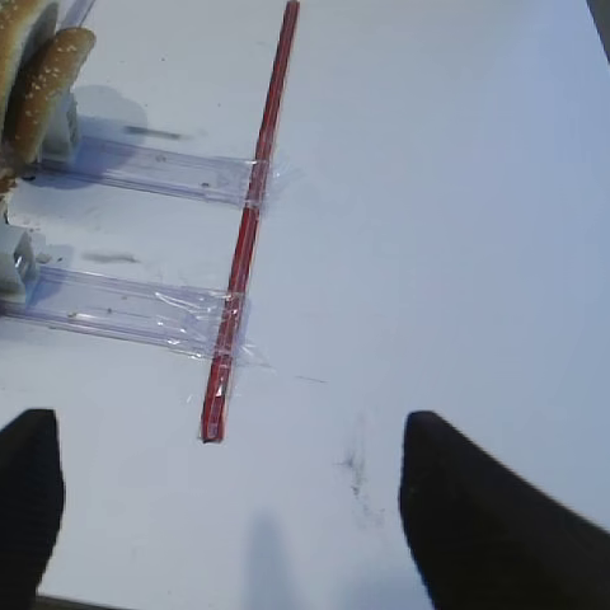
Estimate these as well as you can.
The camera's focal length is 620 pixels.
**How far ahead of the fingertips is the red strip, measured along the gripper's pointing direction?**
The axial distance from the jaws to the red strip is 15.9cm.

**Compute the lateral displacement of the red strip from the center of the fingertips.**
The side offset from the fingertips to the red strip works out to 0.8cm to the left.

